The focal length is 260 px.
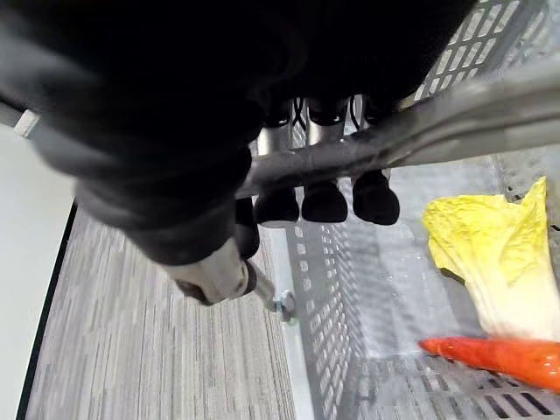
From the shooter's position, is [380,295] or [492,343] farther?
[380,295]

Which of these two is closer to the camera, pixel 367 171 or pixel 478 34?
pixel 367 171

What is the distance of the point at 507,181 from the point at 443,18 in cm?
31.9

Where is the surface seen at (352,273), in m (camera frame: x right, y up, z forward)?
(0.106, -0.073, 0.354)

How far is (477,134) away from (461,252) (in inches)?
9.64

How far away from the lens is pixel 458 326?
29.2cm

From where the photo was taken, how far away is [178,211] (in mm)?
63

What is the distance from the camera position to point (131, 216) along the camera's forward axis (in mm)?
61

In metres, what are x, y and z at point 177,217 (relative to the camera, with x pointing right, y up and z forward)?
(-0.023, 0.000, 0.064)

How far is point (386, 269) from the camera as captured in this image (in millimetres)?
345

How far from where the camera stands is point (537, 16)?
0.216 m

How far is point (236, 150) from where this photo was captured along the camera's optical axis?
0.062 metres

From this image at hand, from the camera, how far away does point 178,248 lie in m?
0.070

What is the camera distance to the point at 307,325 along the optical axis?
0.693 ft

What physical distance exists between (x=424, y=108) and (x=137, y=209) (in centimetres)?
9.1

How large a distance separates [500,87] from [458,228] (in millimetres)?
259

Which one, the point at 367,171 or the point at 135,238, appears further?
the point at 367,171
